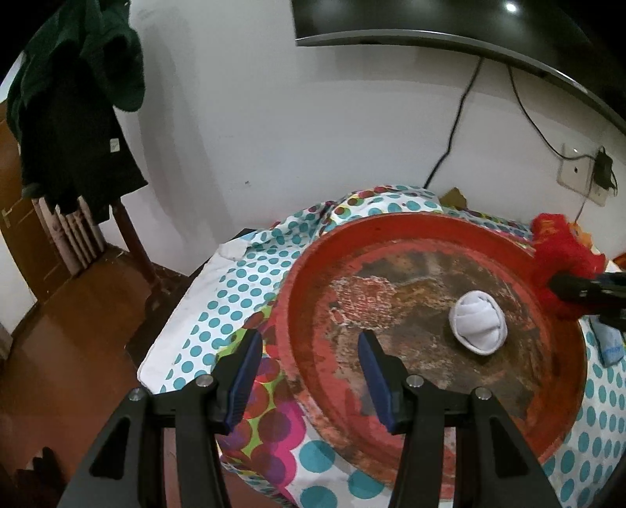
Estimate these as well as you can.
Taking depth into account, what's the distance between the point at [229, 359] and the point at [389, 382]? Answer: 2.5 in.
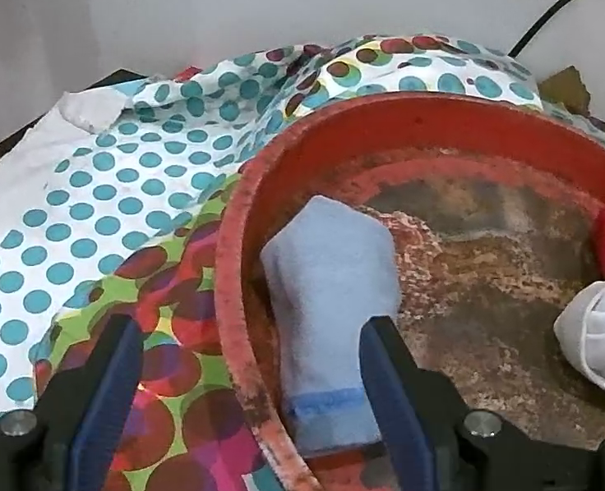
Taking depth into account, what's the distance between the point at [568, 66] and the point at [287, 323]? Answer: 16.0 in.
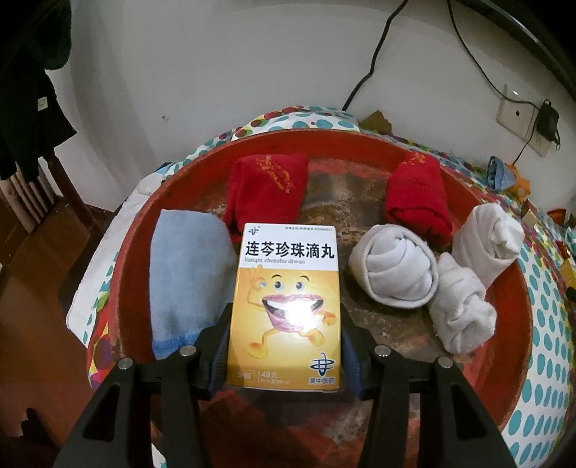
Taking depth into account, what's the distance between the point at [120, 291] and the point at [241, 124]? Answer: 17.1 in.
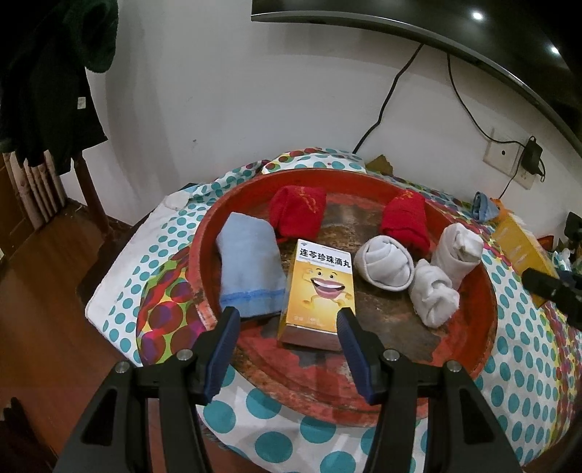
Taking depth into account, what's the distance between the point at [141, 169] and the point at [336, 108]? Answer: 30.4 in.
